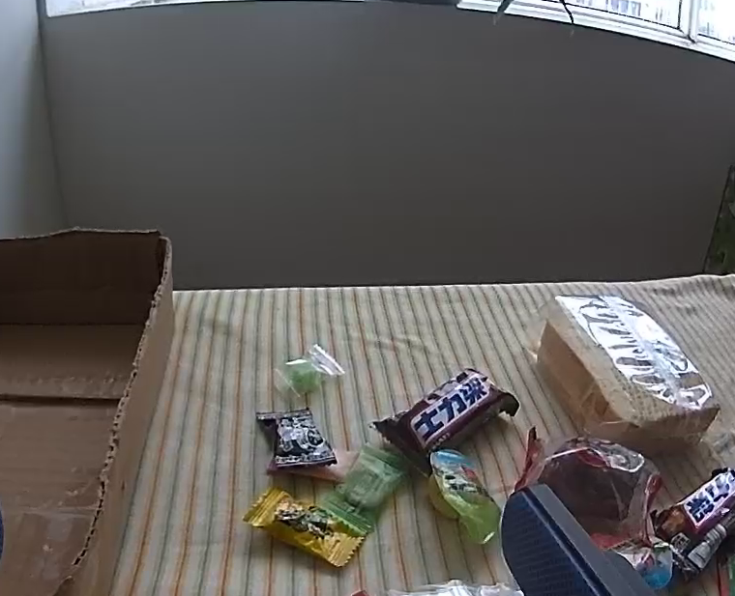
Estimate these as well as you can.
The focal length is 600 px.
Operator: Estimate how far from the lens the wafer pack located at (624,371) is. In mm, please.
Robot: 298 millimetres.
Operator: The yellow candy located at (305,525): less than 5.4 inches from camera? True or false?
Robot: False.
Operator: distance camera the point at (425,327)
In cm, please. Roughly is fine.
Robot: 39 centimetres.
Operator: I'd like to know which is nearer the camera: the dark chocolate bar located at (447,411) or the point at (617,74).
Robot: The dark chocolate bar located at (447,411).
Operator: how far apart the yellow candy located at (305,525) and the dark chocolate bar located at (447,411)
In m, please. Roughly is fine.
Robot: 0.10 metres.
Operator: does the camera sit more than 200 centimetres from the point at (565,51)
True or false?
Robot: False.
